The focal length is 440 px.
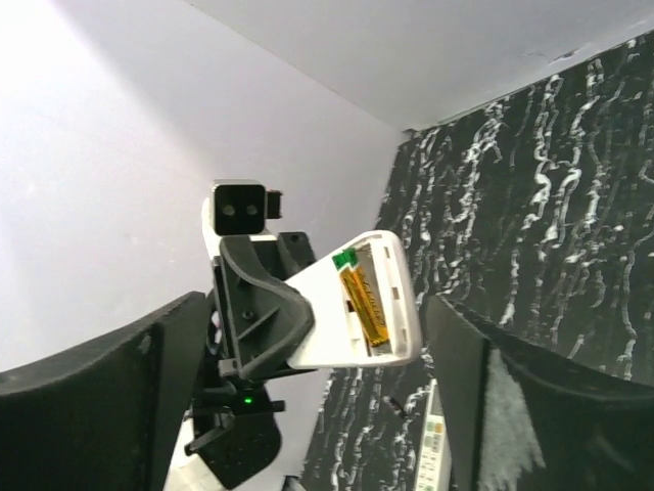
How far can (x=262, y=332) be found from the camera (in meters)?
0.274

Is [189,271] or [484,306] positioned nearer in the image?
[484,306]

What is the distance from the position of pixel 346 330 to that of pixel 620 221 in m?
0.402

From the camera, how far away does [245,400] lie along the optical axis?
374mm

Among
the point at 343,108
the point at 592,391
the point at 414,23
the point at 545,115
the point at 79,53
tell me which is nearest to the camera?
the point at 592,391

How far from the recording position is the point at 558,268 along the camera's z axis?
50.0cm

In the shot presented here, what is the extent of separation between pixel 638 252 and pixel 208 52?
73.2cm

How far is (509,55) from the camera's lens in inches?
26.03

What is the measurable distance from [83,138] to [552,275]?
0.706 m

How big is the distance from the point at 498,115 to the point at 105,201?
2.115 ft

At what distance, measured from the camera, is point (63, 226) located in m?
0.688

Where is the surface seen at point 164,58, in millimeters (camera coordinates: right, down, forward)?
(-280, -320, 767)

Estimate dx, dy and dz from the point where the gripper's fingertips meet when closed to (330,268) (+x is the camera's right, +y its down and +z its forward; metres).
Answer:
(0.006, -0.008, 0.058)

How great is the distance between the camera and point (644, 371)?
1.256ft

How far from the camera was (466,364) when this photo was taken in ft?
0.330

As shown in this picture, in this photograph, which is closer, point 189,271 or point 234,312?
point 234,312

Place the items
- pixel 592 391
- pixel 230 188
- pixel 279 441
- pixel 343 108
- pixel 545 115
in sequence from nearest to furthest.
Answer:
pixel 592 391, pixel 230 188, pixel 279 441, pixel 545 115, pixel 343 108

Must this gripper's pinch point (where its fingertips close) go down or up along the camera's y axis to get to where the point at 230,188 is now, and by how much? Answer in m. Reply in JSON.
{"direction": "up", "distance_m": 0.062}

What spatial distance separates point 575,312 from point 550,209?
14.3 cm

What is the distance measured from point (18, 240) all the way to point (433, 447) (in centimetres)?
65.1

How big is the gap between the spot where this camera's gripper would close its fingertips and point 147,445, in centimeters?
6.6

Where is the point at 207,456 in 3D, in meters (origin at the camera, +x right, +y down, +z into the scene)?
(-0.098, 0.174, 0.364)

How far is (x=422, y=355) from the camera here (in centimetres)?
63.8

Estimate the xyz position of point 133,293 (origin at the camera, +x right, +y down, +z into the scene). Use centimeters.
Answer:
(-31.4, 7.7, 72.5)

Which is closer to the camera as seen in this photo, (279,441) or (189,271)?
(279,441)

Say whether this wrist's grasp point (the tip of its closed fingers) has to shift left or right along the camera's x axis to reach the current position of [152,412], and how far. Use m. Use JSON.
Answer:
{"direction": "left", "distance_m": 0.036}

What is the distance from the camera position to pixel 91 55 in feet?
2.352
